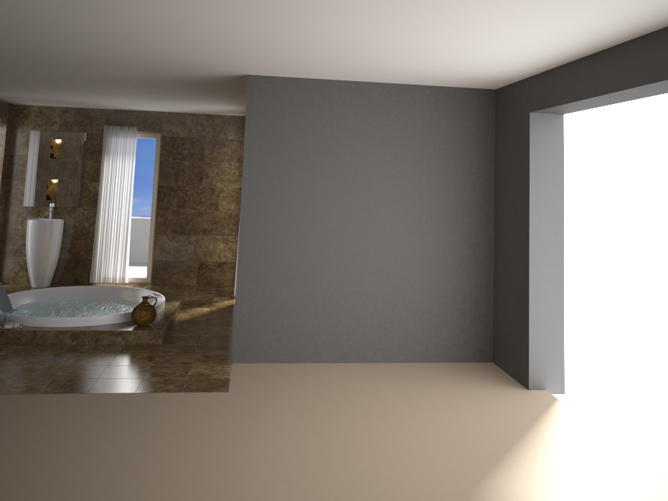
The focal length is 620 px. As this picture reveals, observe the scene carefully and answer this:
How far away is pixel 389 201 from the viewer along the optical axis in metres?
5.67

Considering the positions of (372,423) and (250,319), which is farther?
(250,319)

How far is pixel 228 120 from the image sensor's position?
911 cm

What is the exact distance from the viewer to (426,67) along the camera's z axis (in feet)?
15.5

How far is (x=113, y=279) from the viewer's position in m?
9.12

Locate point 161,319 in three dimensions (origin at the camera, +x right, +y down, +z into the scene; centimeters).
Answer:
(-175, 66, 663)

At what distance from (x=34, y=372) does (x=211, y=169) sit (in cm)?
449

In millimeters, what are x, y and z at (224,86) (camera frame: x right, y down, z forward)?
(-1128, -1653, 6167)

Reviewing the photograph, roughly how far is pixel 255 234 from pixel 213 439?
1.91 metres

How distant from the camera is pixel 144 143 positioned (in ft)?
78.7

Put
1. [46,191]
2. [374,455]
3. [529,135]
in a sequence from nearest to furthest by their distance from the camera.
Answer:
[374,455] < [529,135] < [46,191]

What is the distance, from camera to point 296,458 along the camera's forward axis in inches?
153

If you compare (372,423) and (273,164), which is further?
(273,164)

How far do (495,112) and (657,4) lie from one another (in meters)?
2.86

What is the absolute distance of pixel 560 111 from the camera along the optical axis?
4.84 m

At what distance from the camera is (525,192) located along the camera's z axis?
5127mm

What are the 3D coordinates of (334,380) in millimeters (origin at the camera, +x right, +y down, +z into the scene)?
(8, 1002, 5308)

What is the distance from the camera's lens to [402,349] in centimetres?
583

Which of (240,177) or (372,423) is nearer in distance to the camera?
(372,423)

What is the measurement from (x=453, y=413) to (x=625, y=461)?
1125 millimetres

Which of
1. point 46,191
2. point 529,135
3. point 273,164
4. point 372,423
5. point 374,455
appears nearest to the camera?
point 374,455

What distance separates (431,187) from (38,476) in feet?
12.0

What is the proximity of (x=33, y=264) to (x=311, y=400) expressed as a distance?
5.50 meters
